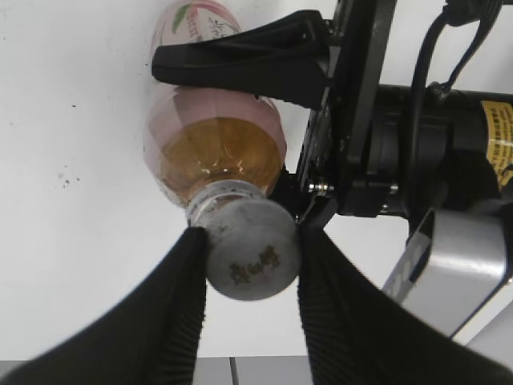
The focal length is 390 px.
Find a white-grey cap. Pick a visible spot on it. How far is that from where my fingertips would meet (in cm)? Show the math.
Where the fingertips would meet: at (254, 260), depth ≈ 12.1 cm
White-grey cap: at (253, 249), depth ≈ 11.0 cm
Ahead = object depth - fingertip depth = 11.0 - 12.1 = -1.1 cm
Right of the fingertips ≈ 0.0 cm
Down from the fingertips ≈ -0.5 cm
Straight-line distance = √(ahead² + right² + down²) = √((-1.1)² + 0.0² + (-0.5)²) = 1.2 cm
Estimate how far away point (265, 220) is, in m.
0.111
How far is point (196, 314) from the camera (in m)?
0.101
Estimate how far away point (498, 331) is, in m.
0.715
